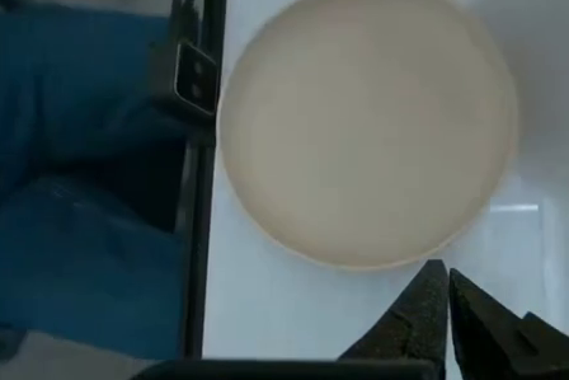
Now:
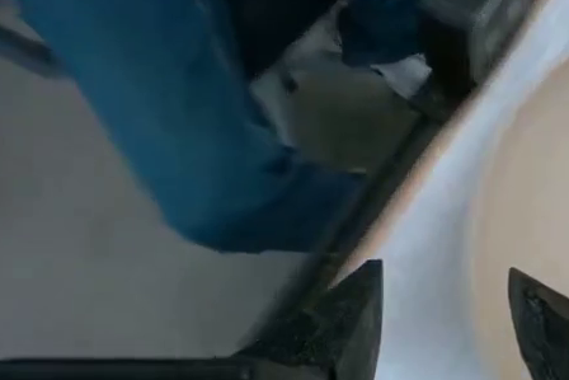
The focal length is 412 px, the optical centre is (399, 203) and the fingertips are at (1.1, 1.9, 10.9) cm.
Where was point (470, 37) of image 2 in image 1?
[178, 94]
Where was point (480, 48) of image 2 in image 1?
[193, 97]
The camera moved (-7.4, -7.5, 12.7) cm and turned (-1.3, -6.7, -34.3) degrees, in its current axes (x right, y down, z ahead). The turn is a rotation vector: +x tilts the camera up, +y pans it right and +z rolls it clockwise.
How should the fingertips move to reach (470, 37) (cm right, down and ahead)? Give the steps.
Match in image 1: (178, 94)
Lens distortion: small
With the camera's turn undone = (178, 94) rotated by (1.3, 6.7, 34.3) degrees = (329, 0)
Parallax in x = 329 - 470 = -141 px
Pixels from centre = 329 - 399 = -70 px
Depth = (focal length * move right - pixels from centre * move ahead) / parallax = (412 * (-7.4) - (-70) * 12.7) / (-141) = (-3048.8 - (-889)) / (-141) = -2159.8 / (-141) = 15.3 cm
Right of the camera = (x - centre x) * depth / focal length = (470 - 399) * 15.3 / 412 = 2.6 cm
Down from the camera = (y - centre y) * depth / focal length = (37 - 203) * 15.3 / 412 = -6.2 cm
From the fingertips = (right, down, depth) - fingertips = (2.6, -6.2, 15.3) - (1.1, 1.9, 10.9) = (1.5, -8.1, 4.4) cm
Between the fingers? no
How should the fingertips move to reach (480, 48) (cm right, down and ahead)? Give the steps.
Match in image 1: (193, 97)
Lens distortion: small
With the camera's turn undone = (193, 97) rotated by (1.3, 6.7, 34.3) degrees = (339, 10)
Parallax in x = 339 - 480 = -141 px
Pixels from centre = 339 - 399 = -60 px
Depth = (focal length * move right - pixels from centre * move ahead) / parallax = (412 * (-7.4) - (-60) * 12.7) / (-141) = (-3048.8 - (-762)) / (-141) = -2286.8 / (-141) = 16.2 cm
Right of the camera = (x - centre x) * depth / focal length = (480 - 399) * 16.2 / 412 = 3.2 cm
Down from the camera = (y - centre y) * depth / focal length = (48 - 203) * 16.2 / 412 = -6.1 cm
From the fingertips = (right, down, depth) - fingertips = (3.2, -6.1, 16.2) - (1.1, 1.9, 10.9) = (2.1, -8.0, 5.3) cm
Between the fingers? no
